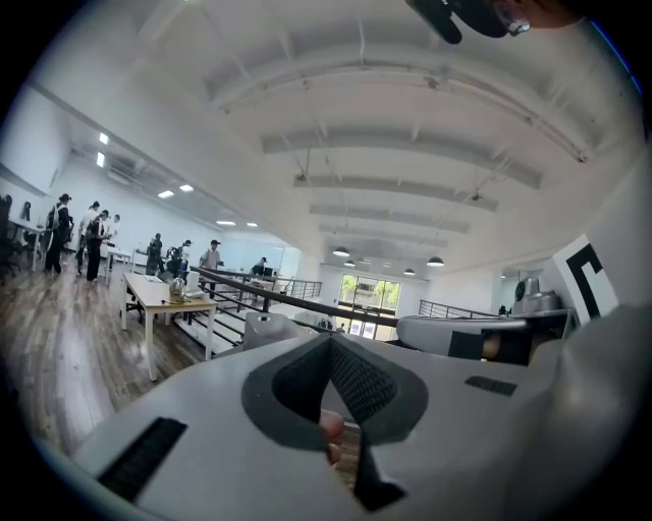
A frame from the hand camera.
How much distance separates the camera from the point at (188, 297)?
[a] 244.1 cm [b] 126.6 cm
[b]
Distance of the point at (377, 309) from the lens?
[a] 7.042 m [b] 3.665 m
[a]
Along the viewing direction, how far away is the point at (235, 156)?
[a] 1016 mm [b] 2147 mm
[b]
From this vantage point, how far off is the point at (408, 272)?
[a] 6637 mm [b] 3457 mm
[a]
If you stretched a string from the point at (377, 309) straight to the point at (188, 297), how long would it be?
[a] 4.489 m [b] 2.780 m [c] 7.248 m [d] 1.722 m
[c]
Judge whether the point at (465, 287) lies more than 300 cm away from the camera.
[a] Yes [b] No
[a]
